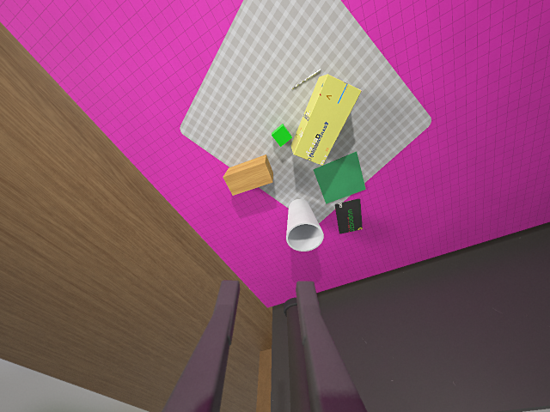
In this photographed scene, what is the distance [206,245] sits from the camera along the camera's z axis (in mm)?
1443

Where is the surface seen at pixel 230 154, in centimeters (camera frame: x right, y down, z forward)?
(-8.3, -9.6, 36.0)

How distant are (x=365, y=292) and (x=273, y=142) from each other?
1.654 feet

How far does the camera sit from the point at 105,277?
1637 millimetres

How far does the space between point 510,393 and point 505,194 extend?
0.360 meters

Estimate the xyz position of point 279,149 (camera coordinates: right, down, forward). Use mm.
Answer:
(9, -105, 354)

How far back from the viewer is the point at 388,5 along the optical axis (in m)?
0.256

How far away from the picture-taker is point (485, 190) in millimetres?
396

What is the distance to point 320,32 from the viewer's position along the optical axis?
26.9 cm

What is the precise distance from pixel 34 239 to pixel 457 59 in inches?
94.61

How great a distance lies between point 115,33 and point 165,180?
0.226 meters

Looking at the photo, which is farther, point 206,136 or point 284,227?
point 284,227

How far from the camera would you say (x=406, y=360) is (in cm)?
41.0

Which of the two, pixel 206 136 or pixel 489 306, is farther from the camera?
pixel 489 306

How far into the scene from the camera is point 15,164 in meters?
1.123

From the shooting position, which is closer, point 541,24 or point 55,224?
point 541,24

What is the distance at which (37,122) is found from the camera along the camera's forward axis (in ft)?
3.294
